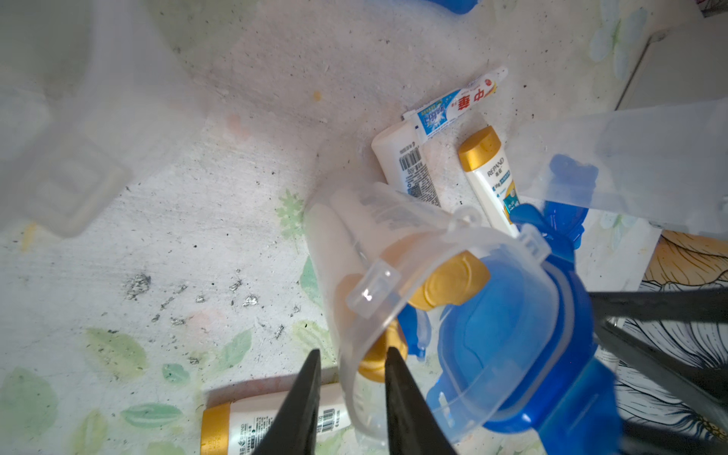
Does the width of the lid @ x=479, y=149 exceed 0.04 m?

nope

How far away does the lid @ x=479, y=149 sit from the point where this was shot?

around 0.222 m

